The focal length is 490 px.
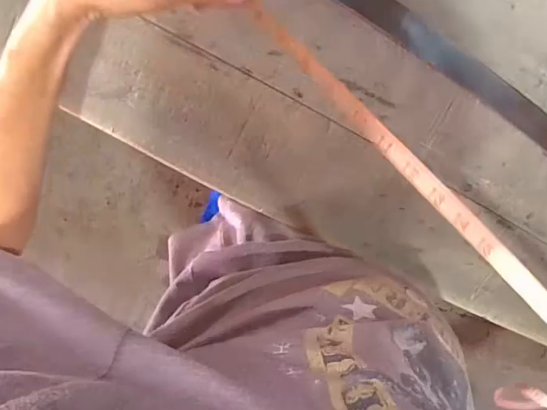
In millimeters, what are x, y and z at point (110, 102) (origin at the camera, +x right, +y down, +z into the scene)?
(-161, -98, 450)

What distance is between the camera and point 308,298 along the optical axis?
14.82 inches

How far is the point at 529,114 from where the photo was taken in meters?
0.460

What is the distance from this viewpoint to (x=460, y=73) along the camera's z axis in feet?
1.458

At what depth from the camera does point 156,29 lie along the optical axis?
0.422 meters

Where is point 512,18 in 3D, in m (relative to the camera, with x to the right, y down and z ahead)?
(0.243, -0.184, 0.421)

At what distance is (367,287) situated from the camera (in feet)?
1.291

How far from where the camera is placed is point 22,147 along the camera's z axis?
1.001ft

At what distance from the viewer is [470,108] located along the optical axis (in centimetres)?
45.8

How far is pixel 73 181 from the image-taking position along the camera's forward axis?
138.5 cm

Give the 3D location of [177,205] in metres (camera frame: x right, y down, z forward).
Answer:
(-0.280, 0.005, 1.389)

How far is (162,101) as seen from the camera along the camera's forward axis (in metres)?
0.451
